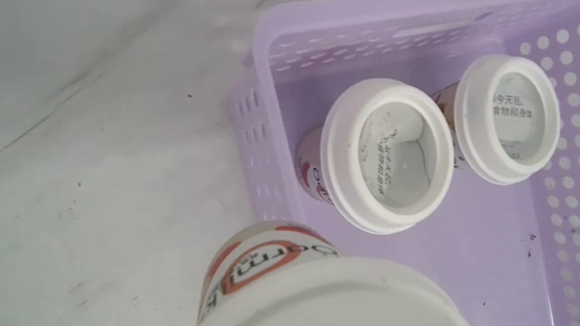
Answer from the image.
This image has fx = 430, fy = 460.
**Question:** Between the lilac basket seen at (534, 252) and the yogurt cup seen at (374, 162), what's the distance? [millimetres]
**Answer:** approx. 230 mm

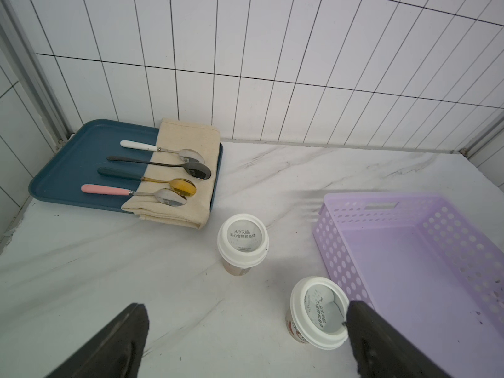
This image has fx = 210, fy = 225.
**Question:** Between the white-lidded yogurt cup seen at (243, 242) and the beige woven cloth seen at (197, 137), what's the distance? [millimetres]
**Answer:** approx. 276 mm

